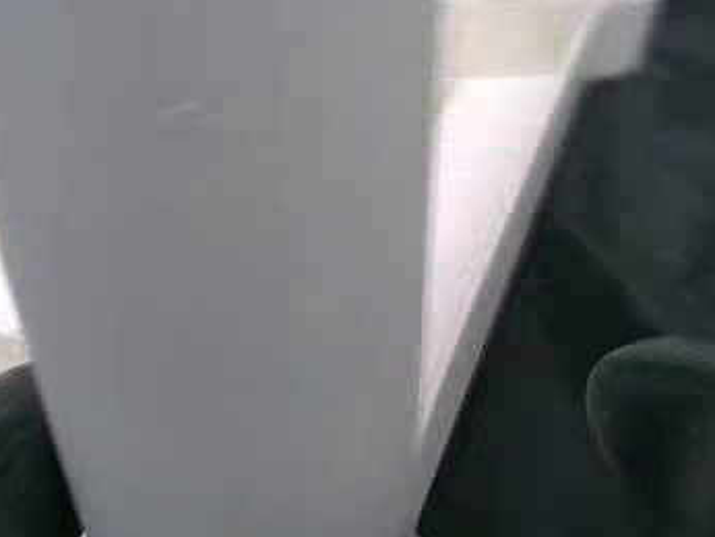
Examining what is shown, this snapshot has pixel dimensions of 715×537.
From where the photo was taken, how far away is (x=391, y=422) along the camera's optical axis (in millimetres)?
67

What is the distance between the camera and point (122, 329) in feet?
0.185

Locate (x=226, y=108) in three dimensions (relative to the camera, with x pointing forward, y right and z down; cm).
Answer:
(4.9, -0.8, -0.9)

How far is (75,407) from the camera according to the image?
0.205 feet

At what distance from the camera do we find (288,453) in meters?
0.061

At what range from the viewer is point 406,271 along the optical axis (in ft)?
0.204

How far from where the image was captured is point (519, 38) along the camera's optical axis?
30.5 centimetres

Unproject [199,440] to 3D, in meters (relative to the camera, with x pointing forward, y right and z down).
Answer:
(0.059, -0.012, 0.013)

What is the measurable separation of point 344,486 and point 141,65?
3.5 cm

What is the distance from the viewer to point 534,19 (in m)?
0.305

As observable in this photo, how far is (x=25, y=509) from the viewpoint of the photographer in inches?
2.62

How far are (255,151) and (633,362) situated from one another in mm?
57

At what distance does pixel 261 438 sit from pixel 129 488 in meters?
0.013

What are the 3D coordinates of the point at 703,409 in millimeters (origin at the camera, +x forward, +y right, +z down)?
(81, 32, 13)

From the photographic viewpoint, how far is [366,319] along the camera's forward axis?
0.060 metres

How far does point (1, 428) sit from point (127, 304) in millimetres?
23

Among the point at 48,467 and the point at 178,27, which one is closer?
the point at 178,27

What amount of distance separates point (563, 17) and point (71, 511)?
27.3 centimetres
